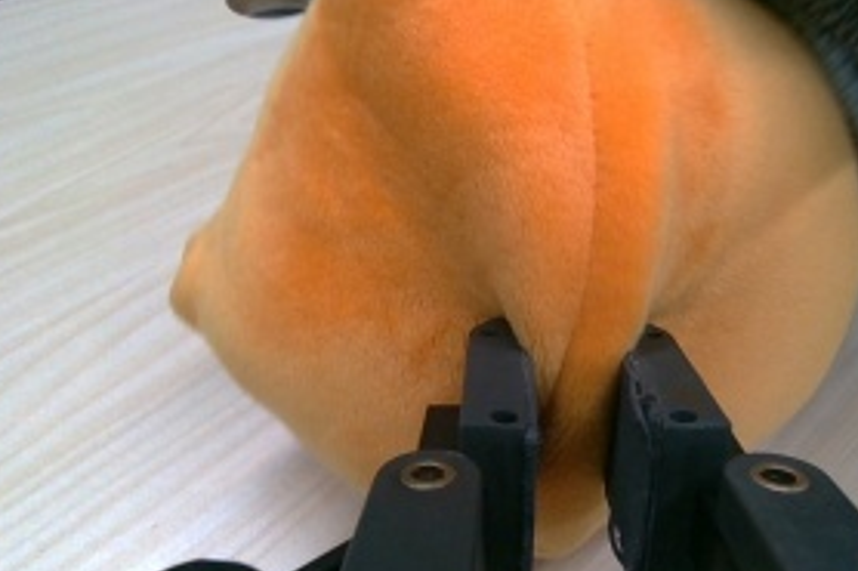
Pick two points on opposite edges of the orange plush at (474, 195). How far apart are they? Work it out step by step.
Physical span ≈ 11.7 cm
Edge pixels: (269, 93), (821, 369)
Span in pixels = √((821 − 269)² + (369 − 93)²) = 617 px
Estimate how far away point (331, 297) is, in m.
0.123
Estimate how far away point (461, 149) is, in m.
0.102
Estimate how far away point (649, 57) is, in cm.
11.4
